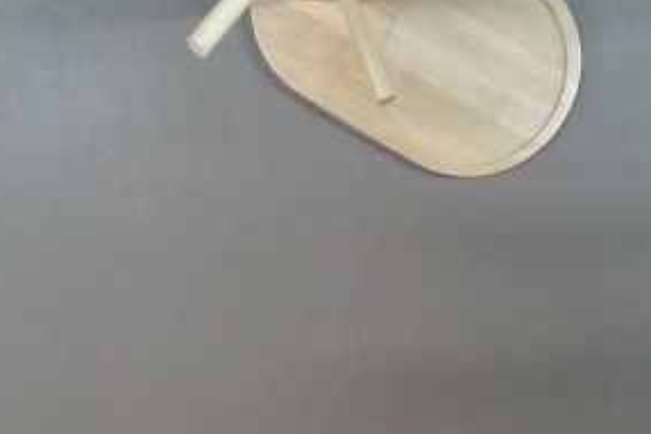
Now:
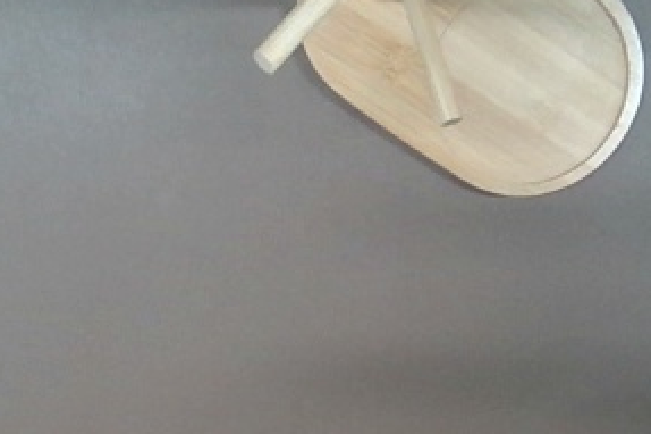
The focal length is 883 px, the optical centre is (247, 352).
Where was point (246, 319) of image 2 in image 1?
[223, 309]
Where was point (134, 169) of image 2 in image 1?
[110, 173]
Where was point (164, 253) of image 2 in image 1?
[142, 251]
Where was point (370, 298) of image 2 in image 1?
[340, 282]
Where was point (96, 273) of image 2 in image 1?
[79, 274]
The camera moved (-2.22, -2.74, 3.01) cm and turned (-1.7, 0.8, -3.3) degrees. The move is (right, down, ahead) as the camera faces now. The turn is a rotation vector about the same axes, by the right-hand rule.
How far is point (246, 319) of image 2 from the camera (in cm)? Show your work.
Match in image 1: (223, 309)
Lens distortion: small
Without the rotation = (223, 309) rotated by (1.7, -0.8, 3.3) degrees = (214, 281)
Shift in y = 281 − 319 = -38 px
Pixels from centre = 281 − 352 = -71 px
Depth = (focal length × move down − pixels from centre × move ahead) / shift = (883 × (-2.74) − (-71) × 3.01) / (-38) = (-2419.42 − (-213.71)) / (-38) = -2205.71 / (-38) = 58.0 cm
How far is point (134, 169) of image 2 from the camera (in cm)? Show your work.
Match in image 1: (110, 173)
Lens distortion: small
Without the rotation = (110, 173) rotated by (1.7, -0.8, 3.3) degrees = (108, 137)
Shift in y = 137 − 169 = -32 px
Pixels from centre = 137 − 352 = -215 px
Depth = (focal length × move down − pixels from centre × move ahead) / shift = (883 × (-2.74) − (-215) × 3.01) / (-32) = (-2419.42 − (-647.15)) / (-32) = -1772.27 / (-32) = 55.4 cm
